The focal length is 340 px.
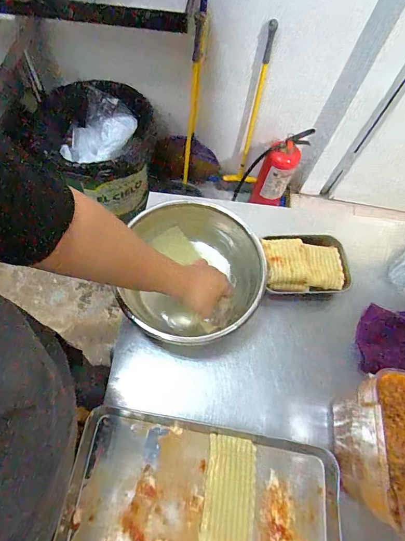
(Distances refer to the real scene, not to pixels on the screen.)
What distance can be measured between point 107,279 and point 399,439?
470 millimetres

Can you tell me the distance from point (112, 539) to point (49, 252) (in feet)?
1.43

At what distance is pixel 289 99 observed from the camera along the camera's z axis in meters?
1.22

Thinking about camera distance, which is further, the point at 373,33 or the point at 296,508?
the point at 373,33

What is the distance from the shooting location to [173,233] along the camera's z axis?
68.7cm

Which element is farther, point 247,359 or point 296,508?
point 247,359

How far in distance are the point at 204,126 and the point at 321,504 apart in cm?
137.8

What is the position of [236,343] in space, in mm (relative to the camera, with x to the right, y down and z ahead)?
(61, 133, 660)

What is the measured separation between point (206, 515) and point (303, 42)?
46.34 inches

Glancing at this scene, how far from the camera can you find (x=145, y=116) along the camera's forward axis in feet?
4.12

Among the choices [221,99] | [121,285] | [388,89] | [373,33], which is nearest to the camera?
[121,285]

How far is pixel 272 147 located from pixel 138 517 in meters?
1.27

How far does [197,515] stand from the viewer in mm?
543

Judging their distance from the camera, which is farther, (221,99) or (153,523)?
(221,99)

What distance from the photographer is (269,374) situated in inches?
25.49

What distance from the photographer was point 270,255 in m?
0.65

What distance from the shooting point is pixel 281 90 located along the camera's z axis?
119.7 centimetres

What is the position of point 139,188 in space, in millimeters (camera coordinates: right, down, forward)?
(-263, -345, 1352)

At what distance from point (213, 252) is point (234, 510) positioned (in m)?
0.42

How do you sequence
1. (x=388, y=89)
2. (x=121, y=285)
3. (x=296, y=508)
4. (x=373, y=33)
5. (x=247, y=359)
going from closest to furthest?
(x=121, y=285) < (x=296, y=508) < (x=247, y=359) < (x=373, y=33) < (x=388, y=89)

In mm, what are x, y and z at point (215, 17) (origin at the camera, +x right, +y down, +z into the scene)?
(39, -808, 1010)

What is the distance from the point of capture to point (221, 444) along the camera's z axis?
1.903 ft

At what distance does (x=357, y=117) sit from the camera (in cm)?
130.0
